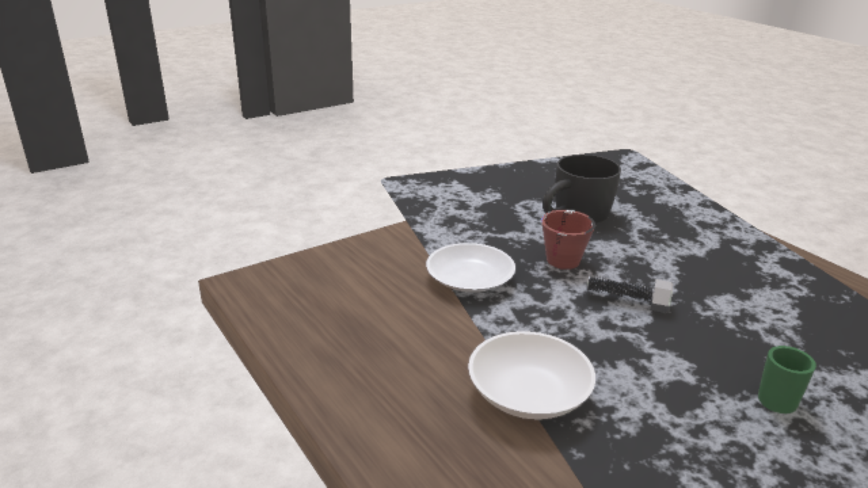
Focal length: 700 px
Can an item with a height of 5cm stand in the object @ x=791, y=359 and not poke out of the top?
no

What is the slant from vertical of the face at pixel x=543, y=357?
around 47°

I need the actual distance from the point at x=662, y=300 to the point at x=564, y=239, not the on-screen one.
around 11cm

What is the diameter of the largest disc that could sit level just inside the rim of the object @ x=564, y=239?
around 5cm

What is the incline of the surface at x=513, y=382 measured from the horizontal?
around 0°

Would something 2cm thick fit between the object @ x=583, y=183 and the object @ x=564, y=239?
yes

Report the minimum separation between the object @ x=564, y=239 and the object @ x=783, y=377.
around 20cm

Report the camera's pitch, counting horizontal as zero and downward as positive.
around 29°

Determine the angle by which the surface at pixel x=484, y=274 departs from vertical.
around 90°

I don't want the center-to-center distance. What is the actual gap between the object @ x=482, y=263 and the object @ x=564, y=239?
around 4cm

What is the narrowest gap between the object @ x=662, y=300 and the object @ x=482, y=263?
around 7cm

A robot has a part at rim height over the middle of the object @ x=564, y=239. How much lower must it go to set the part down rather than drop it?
around 4cm

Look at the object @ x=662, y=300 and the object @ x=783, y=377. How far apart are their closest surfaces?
around 11cm

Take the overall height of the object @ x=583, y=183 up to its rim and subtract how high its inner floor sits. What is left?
around 5cm

